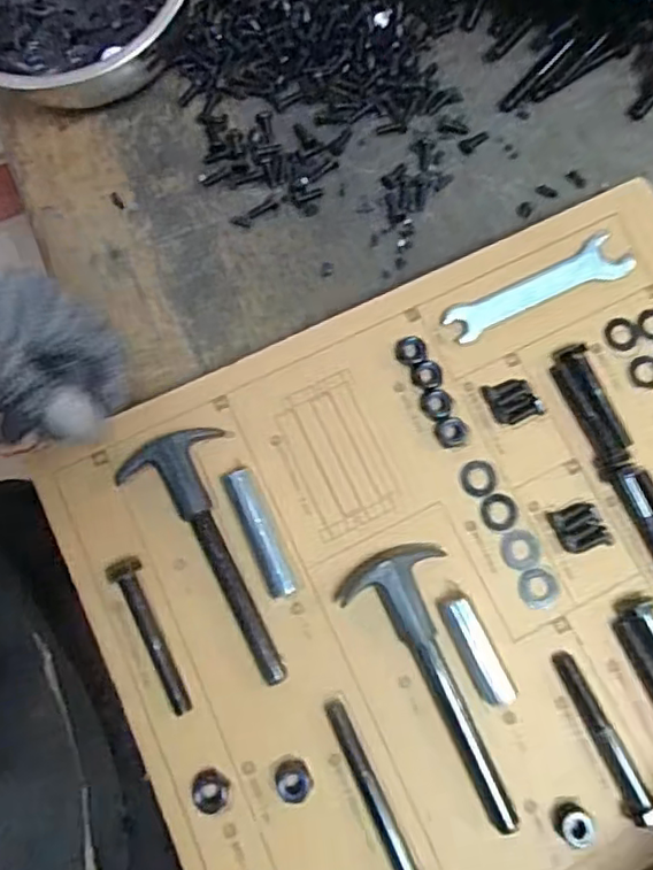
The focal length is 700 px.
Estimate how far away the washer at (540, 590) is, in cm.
35.4
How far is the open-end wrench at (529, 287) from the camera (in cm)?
39.0
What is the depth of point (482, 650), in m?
0.333
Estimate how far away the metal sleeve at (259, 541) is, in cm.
34.9
